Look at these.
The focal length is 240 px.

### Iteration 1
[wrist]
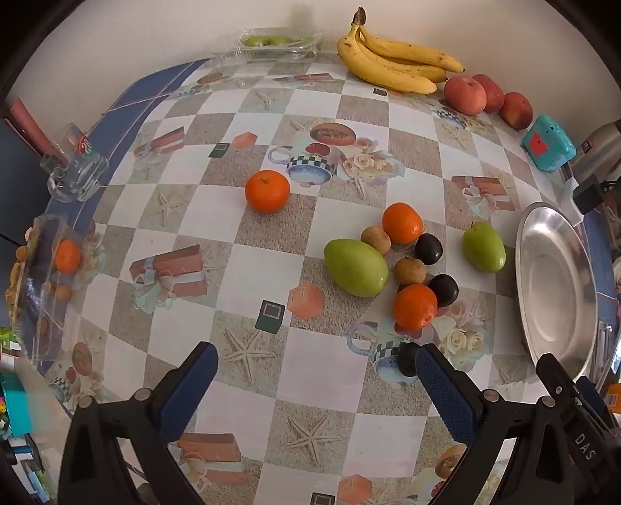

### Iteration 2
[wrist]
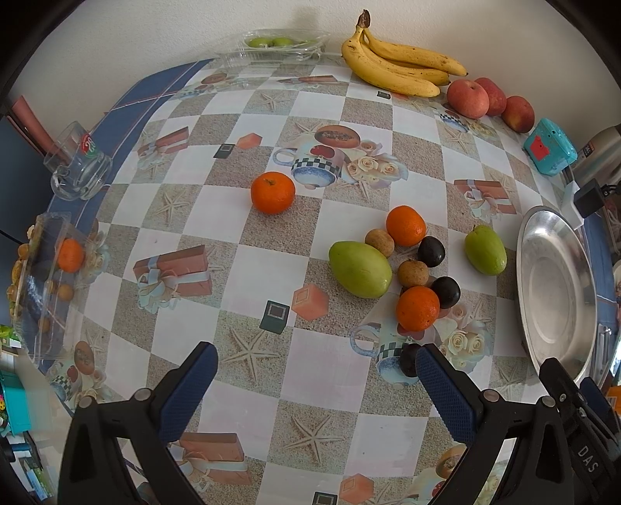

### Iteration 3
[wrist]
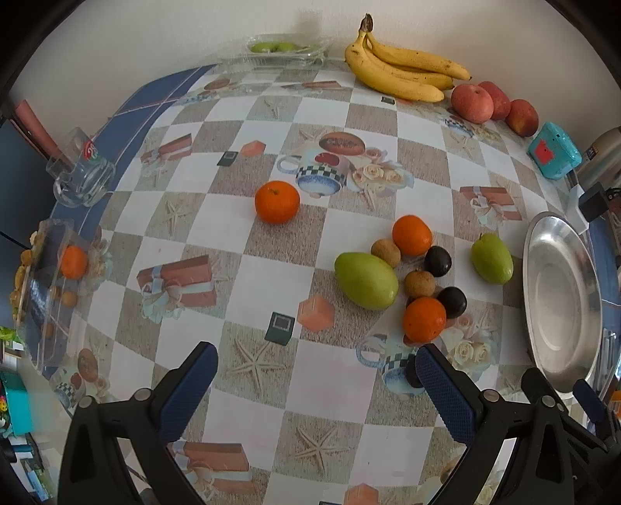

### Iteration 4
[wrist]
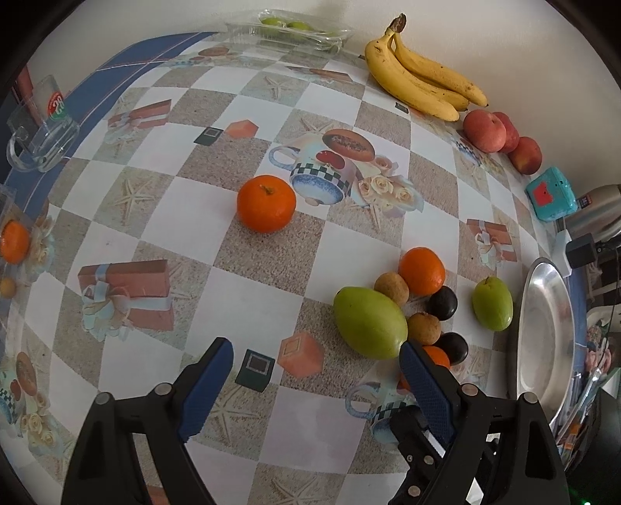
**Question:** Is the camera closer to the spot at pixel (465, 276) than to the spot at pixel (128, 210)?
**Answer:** no

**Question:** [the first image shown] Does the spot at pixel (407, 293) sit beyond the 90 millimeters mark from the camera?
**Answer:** yes

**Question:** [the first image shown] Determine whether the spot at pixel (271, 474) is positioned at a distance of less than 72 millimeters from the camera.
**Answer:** no

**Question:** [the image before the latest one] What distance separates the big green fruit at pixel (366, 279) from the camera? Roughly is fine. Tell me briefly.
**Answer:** Roughly 163 millimeters.

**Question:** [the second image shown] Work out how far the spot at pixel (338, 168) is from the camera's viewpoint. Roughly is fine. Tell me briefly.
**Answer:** Somewhere near 230 millimeters.

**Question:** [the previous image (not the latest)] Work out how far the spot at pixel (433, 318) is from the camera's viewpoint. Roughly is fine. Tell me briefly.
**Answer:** It's 158 millimeters away.

